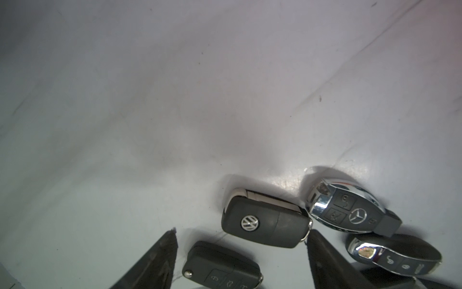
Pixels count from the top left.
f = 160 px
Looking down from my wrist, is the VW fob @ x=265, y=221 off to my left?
No

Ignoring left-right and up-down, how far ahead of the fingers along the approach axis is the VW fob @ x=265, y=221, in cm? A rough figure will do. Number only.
2

